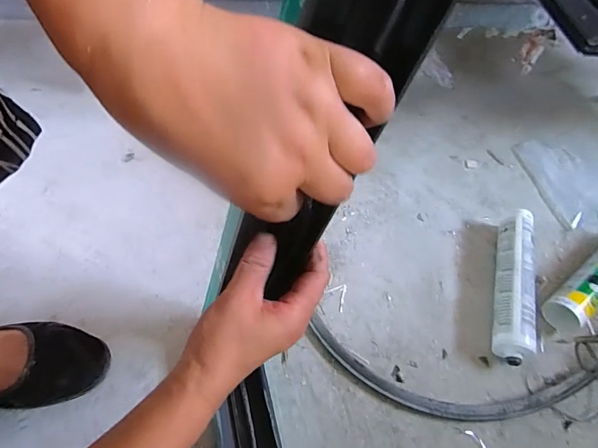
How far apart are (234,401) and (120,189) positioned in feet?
1.244

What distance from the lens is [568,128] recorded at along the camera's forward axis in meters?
0.813

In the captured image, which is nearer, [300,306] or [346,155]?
[346,155]

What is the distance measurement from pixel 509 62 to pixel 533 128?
0.200 m

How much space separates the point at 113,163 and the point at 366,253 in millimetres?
430

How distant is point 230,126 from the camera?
0.167 metres

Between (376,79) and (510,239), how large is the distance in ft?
1.653

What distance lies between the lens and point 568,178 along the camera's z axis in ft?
2.378

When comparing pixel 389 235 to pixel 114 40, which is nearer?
pixel 114 40

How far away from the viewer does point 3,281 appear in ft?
1.779

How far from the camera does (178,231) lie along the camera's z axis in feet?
2.012

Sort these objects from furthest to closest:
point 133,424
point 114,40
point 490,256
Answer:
point 490,256 > point 133,424 > point 114,40

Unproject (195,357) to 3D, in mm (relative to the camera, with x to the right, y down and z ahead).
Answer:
(-71, 91, 282)

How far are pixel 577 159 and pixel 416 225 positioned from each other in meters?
0.345

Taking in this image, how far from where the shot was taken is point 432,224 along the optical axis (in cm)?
65.1

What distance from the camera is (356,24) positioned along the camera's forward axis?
193mm

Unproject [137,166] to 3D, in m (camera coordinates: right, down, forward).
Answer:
(-0.263, -0.094, 0.673)

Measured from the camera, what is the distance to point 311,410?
0.487 metres

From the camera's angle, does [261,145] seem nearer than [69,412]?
Yes

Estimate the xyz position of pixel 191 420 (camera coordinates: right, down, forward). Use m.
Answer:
(-0.069, 0.127, 0.267)

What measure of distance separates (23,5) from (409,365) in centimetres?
68.6

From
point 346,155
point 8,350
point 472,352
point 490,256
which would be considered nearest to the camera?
point 346,155

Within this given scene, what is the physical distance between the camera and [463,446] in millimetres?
478
